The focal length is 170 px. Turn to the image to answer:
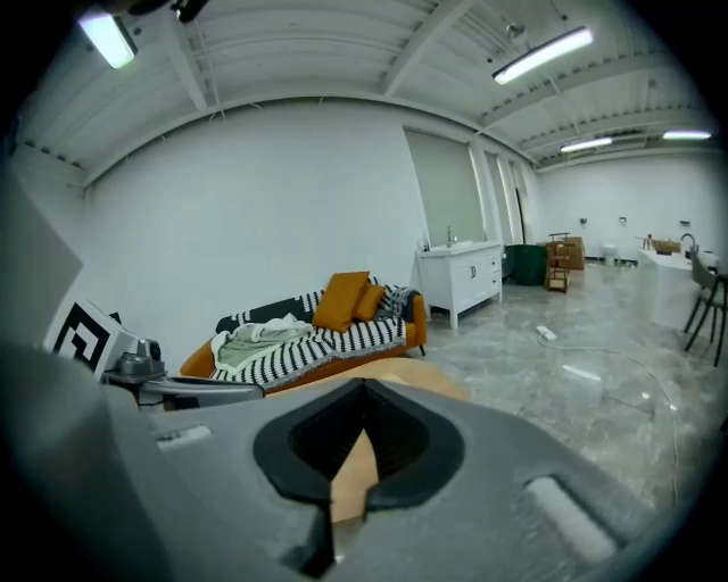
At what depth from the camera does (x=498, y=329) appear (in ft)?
4.483

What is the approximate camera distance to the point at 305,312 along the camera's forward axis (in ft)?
4.680

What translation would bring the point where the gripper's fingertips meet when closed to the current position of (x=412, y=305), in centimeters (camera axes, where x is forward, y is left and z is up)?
(104.9, -32.0, -3.2)

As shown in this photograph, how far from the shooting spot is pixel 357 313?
4.168 ft

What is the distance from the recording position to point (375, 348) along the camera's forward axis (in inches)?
41.33

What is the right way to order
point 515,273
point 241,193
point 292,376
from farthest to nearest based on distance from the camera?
point 515,273, point 241,193, point 292,376

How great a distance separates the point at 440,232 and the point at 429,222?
0.757ft

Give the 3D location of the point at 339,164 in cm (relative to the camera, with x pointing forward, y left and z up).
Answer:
(143.4, 26.2, 124.9)

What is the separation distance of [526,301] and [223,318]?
3.239 meters

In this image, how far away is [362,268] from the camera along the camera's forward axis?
165.9cm

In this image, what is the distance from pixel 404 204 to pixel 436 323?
1.351 m

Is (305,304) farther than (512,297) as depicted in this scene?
No

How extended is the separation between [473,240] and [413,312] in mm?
2086

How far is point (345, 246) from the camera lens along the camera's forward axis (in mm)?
1572

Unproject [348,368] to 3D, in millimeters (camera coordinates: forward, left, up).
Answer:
(1006, 110, -468)

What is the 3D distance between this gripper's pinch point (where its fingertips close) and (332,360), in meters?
0.952

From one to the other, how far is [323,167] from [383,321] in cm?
149.3

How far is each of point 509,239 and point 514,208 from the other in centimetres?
69.8

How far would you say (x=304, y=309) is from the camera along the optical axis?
142.9 cm

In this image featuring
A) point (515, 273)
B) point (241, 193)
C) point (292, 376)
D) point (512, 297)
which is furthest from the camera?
point (515, 273)

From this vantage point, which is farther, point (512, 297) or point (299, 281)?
point (512, 297)

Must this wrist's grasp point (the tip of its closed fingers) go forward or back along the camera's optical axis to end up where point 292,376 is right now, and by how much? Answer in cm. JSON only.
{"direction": "forward", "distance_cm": 78.8}

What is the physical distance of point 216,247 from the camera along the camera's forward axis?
1.184 m

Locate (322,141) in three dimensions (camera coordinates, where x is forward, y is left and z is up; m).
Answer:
(1.339, 0.431, 1.484)

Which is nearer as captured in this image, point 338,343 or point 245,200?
point 338,343

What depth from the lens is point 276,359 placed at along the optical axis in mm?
966

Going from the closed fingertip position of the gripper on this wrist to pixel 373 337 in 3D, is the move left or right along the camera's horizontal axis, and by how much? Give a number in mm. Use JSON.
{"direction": "right", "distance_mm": 52}
